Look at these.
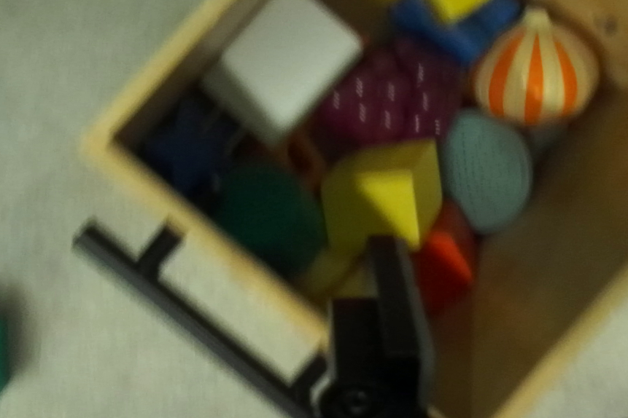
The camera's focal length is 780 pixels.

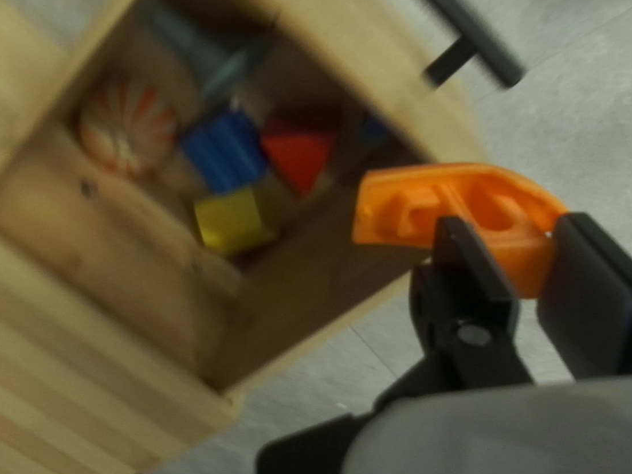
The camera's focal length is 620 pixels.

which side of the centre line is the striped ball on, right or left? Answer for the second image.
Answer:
left
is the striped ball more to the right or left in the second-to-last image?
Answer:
right
